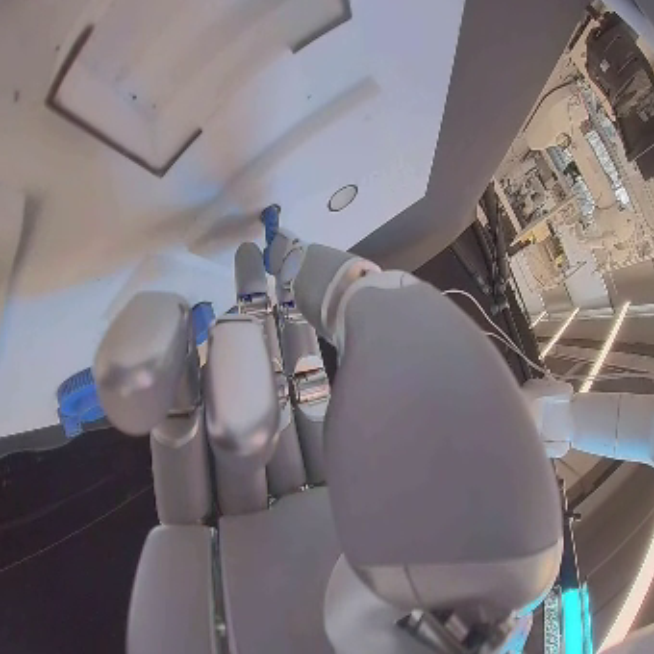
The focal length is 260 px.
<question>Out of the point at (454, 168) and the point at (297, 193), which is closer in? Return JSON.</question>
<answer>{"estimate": "point at (297, 193)"}</answer>
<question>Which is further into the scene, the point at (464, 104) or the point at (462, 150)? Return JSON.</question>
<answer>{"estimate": "point at (462, 150)"}</answer>
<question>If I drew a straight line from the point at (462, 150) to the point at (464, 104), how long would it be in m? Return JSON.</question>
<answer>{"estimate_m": 0.071}</answer>
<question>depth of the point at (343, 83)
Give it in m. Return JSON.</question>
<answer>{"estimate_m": 0.091}</answer>
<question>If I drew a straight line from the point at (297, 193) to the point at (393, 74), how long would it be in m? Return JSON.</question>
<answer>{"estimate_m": 0.071}</answer>
